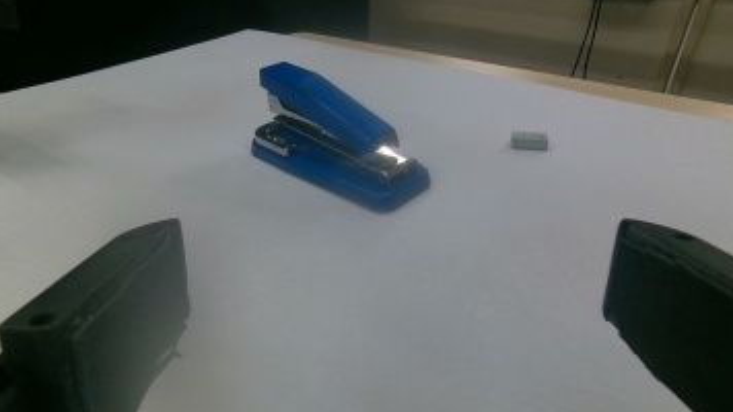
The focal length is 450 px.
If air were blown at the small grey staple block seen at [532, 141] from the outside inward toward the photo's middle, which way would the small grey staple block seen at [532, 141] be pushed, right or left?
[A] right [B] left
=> B
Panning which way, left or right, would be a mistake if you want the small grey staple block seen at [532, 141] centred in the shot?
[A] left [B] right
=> A
